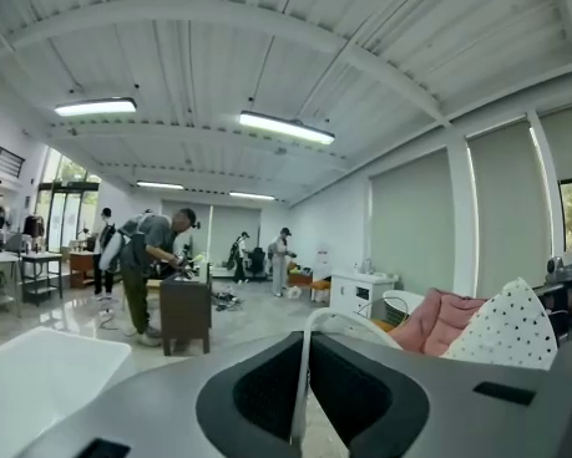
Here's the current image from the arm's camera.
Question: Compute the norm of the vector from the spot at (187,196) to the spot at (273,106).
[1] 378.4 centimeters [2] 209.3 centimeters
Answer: 1

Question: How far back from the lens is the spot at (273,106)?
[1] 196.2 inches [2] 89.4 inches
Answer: 2

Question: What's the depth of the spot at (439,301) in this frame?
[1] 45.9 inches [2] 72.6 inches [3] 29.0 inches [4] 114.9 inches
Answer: 1

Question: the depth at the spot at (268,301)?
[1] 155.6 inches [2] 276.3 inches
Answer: 1

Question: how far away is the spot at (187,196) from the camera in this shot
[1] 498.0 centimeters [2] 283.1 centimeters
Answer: 1

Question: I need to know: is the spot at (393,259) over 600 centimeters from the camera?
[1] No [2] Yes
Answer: 1

